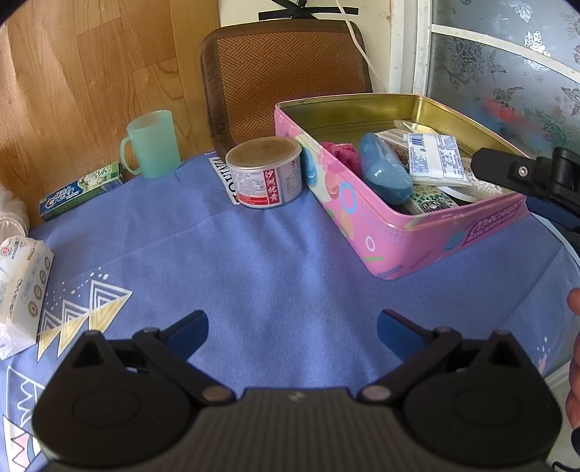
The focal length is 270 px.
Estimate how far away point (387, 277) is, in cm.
21.8
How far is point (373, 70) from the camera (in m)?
0.528
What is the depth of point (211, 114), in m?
0.434
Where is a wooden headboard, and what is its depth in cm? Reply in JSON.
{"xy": [109, 62], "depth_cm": 29.8}
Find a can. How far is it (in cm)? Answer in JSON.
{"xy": [264, 166], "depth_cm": 26.1}
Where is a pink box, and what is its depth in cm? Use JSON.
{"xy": [395, 244], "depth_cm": 18.9}
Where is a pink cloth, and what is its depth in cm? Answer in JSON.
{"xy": [345, 153], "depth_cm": 27.0}
